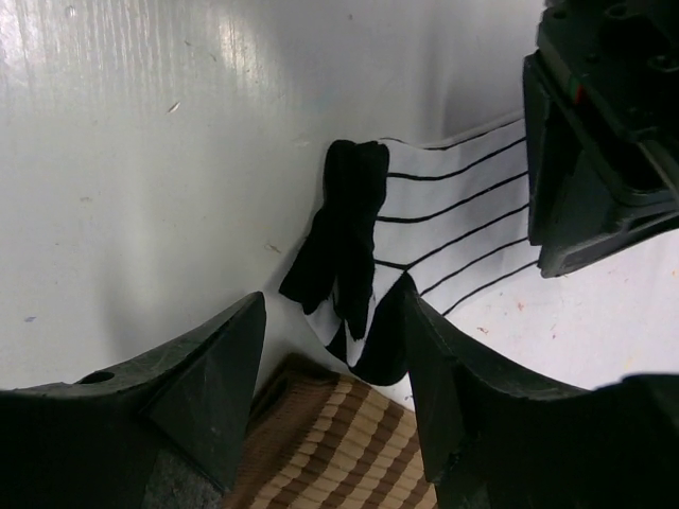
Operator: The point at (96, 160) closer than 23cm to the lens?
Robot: Yep
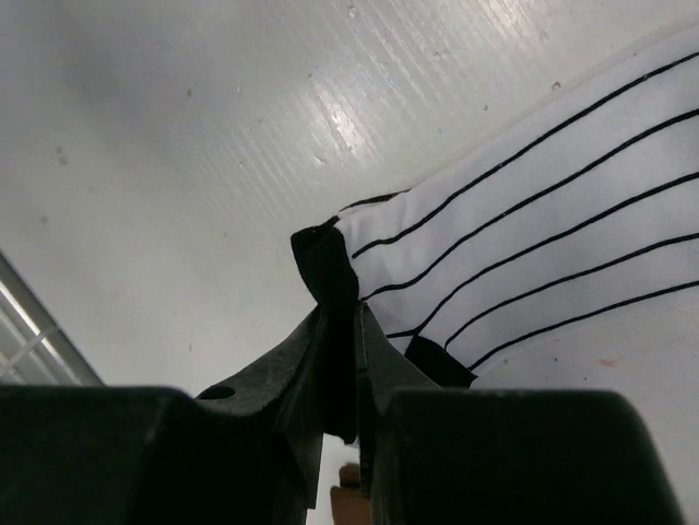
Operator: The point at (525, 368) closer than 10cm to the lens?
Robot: Nope
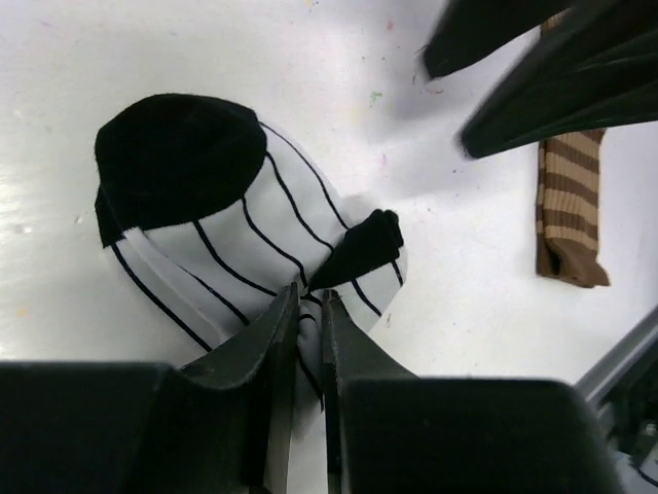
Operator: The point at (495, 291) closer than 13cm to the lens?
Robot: Nope
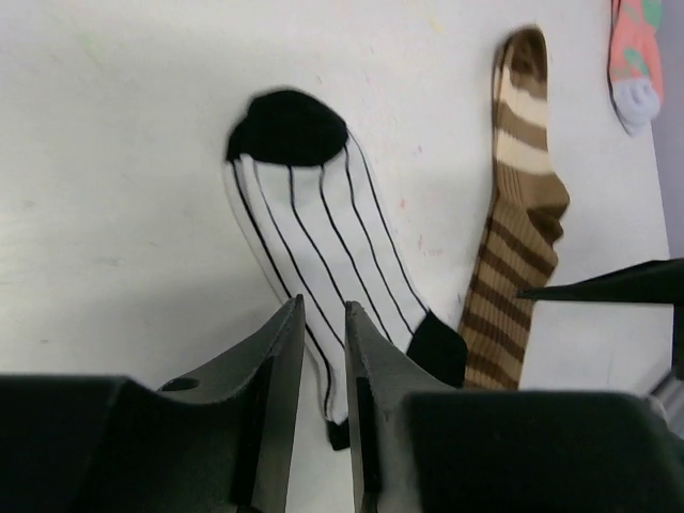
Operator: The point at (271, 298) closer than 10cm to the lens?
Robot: Nope
